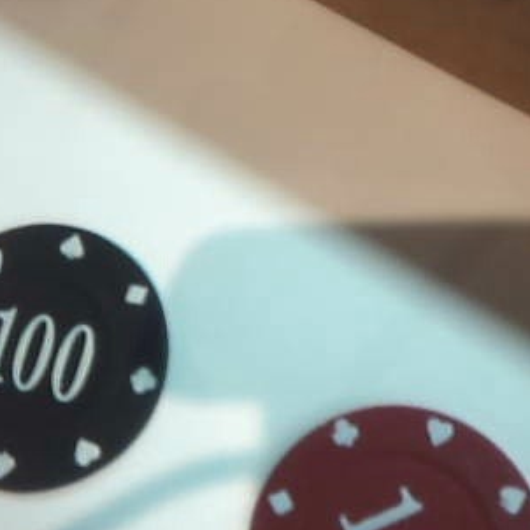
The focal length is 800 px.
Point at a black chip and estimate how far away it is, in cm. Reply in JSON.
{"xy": [39, 348], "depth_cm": 11.4}
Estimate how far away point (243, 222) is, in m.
0.114
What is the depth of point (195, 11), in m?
0.121
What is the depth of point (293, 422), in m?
0.109
